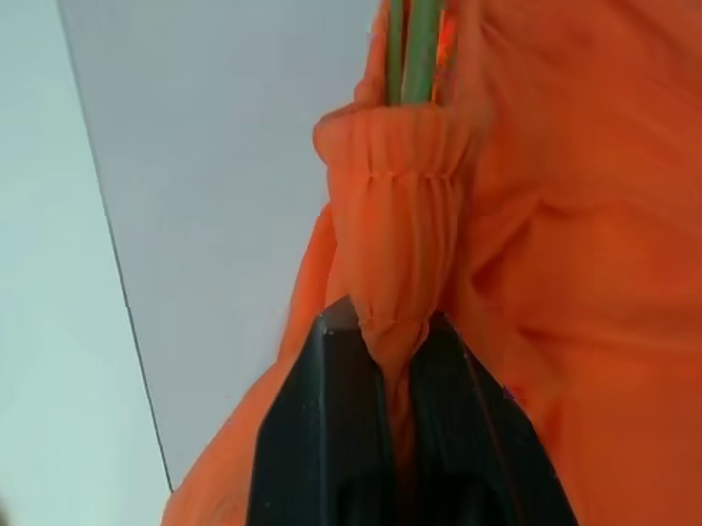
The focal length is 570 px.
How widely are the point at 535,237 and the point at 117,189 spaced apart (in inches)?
10.59

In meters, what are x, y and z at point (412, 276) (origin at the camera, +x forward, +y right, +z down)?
(0.068, 0.007, 0.002)

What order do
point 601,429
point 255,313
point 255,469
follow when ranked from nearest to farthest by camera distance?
point 255,469 → point 601,429 → point 255,313

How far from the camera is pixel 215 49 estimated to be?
36.3 centimetres

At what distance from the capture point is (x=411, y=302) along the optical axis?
0.068 m

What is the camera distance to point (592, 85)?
0.797ft

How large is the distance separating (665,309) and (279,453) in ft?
0.621

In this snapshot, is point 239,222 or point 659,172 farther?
point 239,222

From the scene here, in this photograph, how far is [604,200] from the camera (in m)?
0.225

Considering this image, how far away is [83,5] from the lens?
431mm

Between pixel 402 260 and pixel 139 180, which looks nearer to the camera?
pixel 402 260

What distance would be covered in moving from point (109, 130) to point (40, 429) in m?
0.204

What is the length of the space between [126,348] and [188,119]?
0.148 meters

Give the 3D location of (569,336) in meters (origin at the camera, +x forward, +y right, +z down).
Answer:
(0.214, 0.081, 0.028)

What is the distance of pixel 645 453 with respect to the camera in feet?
0.643

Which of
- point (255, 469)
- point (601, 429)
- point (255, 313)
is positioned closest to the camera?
point (255, 469)

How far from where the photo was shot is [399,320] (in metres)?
0.068

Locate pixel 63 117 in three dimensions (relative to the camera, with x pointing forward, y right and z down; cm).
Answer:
(40.7, -21.1, -10.7)

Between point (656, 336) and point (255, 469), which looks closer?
point (255, 469)

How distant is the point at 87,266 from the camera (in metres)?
0.361

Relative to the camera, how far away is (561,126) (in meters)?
0.242
